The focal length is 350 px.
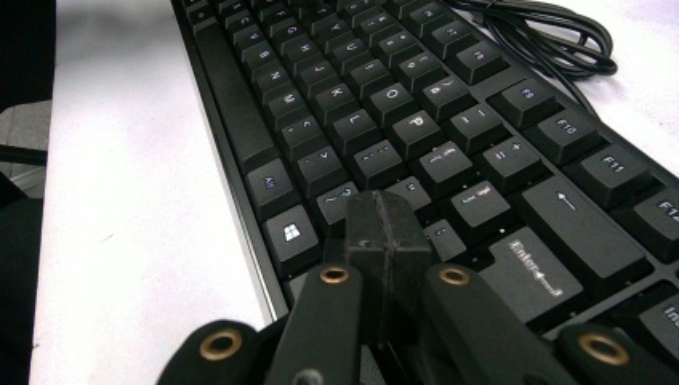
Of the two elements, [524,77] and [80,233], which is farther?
[80,233]

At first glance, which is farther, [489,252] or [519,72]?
[519,72]

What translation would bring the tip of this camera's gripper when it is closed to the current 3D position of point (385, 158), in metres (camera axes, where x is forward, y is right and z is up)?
(0.013, 0.008, 0.019)

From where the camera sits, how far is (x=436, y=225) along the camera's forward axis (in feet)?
0.356

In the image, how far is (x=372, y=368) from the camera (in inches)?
3.06

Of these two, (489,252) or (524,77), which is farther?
(524,77)

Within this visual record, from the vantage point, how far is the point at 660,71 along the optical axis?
14.9 cm

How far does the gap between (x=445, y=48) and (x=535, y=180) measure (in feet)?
0.232

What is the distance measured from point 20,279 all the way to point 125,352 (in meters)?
0.155

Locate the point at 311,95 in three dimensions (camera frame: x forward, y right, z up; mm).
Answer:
(154, -12, 43)

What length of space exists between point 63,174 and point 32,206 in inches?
4.71

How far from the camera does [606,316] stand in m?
0.089

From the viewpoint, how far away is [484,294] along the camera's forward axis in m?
0.061

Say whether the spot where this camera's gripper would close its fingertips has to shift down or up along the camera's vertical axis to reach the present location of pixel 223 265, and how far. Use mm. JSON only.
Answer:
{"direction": "down", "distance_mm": 22}

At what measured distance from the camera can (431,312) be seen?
0.062 meters

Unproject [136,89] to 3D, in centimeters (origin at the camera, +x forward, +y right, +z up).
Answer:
(20.8, -12.2, 6.2)

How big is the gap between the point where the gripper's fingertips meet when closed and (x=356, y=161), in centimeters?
2.3

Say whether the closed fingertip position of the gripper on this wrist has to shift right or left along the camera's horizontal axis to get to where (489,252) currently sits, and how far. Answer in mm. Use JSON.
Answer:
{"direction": "right", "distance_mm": 35}

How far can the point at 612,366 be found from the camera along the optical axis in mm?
48

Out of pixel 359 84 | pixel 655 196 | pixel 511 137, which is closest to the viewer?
pixel 655 196

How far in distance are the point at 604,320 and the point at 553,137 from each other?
58 millimetres

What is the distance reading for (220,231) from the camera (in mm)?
143

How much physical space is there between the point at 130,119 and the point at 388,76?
0.478ft

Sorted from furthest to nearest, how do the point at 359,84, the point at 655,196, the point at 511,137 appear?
1. the point at 359,84
2. the point at 511,137
3. the point at 655,196

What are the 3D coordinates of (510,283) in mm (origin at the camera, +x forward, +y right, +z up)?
(95, 47, -25)

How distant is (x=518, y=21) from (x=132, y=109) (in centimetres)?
21.1

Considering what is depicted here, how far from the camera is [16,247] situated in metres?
0.233
